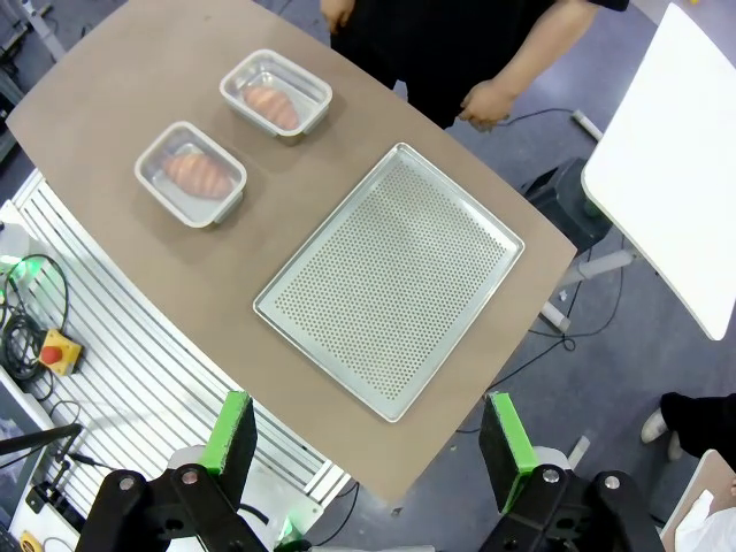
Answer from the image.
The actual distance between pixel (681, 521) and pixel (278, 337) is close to forty-nine inches.
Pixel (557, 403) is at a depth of sixty-four inches.
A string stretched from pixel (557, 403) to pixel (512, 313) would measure forty-five inches.
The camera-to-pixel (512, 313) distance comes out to twenty-nine inches.
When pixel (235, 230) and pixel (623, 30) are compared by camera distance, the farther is pixel (623, 30).
